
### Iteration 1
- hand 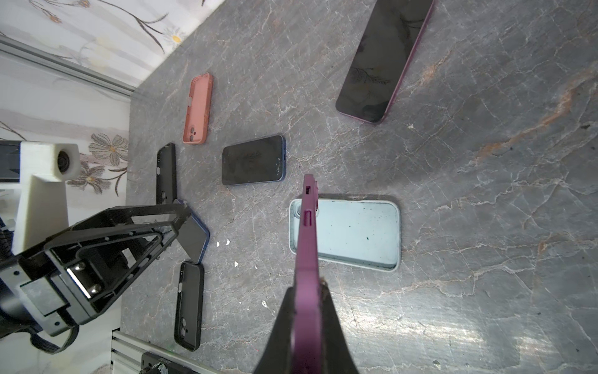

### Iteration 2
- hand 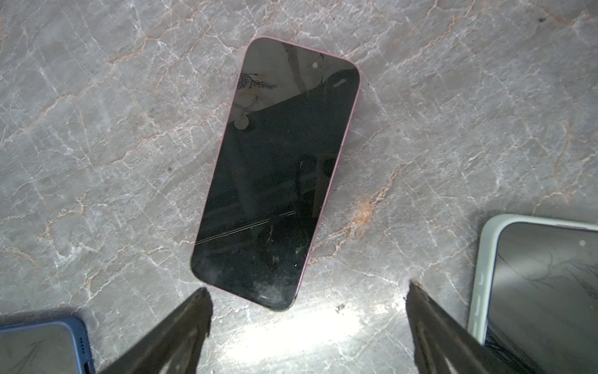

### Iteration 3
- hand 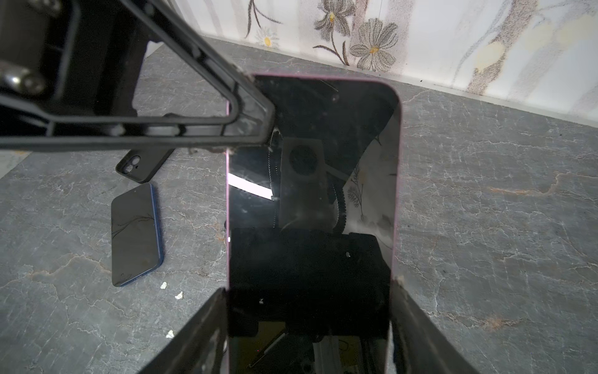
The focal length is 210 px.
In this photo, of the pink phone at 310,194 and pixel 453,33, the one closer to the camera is the pink phone at 310,194.
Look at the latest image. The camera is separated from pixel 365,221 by 8.8 centimeters.
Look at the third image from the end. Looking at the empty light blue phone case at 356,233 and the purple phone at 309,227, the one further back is the empty light blue phone case.
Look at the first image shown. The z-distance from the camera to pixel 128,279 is 18.8 centimeters.
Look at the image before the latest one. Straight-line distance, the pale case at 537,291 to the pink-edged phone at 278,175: 15.7 centimeters.
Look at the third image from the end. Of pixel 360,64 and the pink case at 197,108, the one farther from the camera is the pink case at 197,108.
